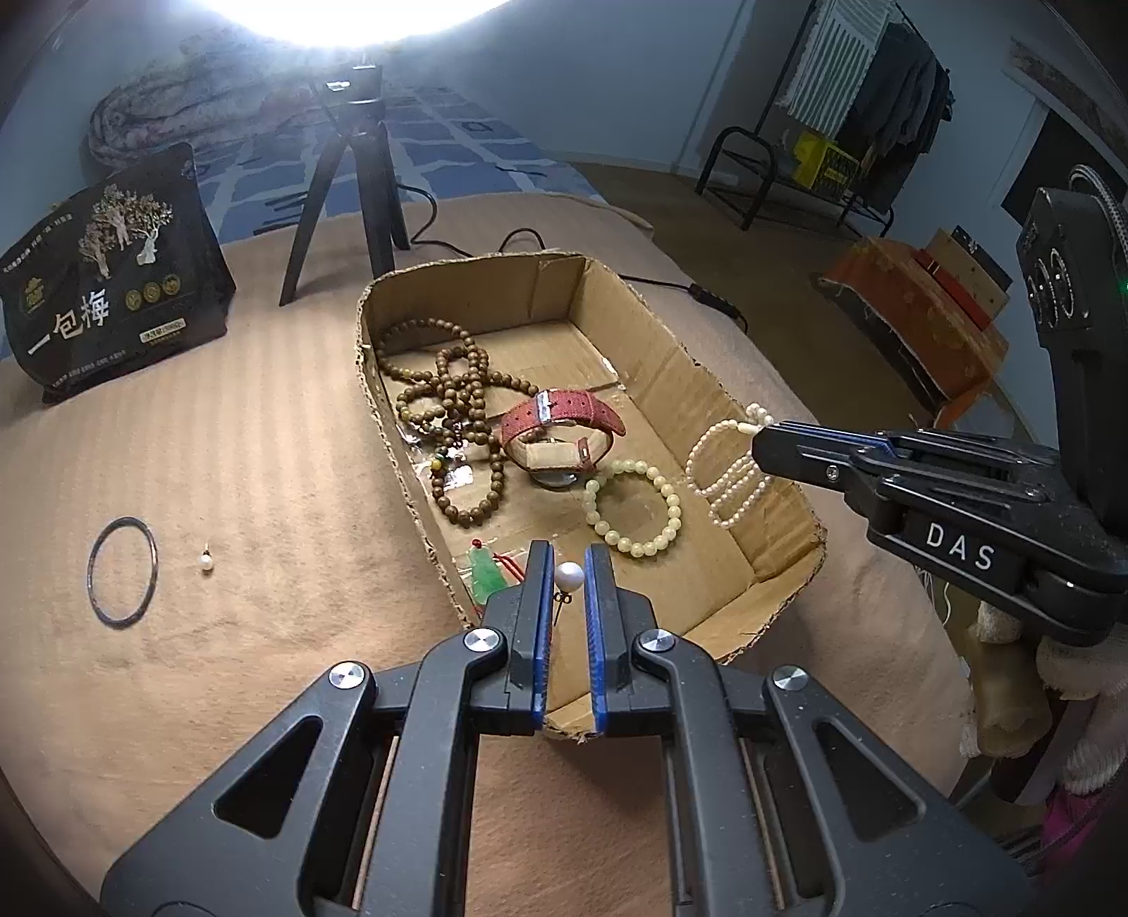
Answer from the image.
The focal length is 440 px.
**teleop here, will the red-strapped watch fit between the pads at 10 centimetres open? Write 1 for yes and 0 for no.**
1

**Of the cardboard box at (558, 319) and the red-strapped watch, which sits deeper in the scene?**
The cardboard box

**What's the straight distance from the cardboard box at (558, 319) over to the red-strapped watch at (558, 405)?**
14.9 centimetres

